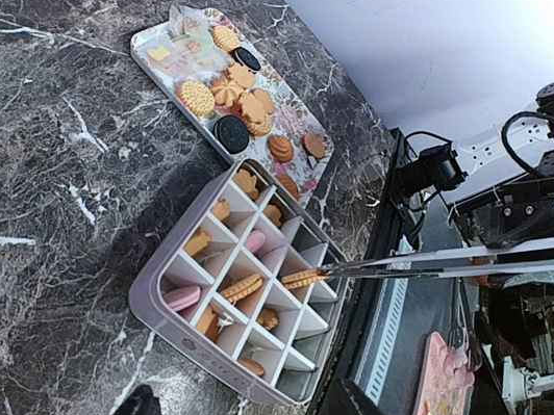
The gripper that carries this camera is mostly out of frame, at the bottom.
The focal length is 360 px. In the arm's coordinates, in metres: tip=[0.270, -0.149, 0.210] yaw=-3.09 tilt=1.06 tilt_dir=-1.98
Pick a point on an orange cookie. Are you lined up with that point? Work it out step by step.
Orange cookie: at (280, 146)
Going straight down, the gripper lands at: (81, 380)
Error right in the image: about 0.209 m
Error up in the image: about 0.298 m
Image right, in the arm's axes = (cos(yaw), sin(yaw)) = (cos(-3.09), sin(-3.09)) = (-0.999, -0.052)
Image up, in the arm's axes = (-sin(yaw), cos(yaw)) = (0.052, -0.999)
Move = error right * image right + error up * image up = 0.209 * (-0.999, -0.052) + 0.298 * (0.052, -0.999) = (-0.193, -0.309) m
New position = tip + move = (0.270, -0.149) + (-0.193, -0.309) = (0.077, -0.458) m
Distance to move = sqrt((-0.193)^2 + (-0.309)^2) = 0.364 m
Lined up (within 0.02 m)? 0.364 >= 0.02, so no
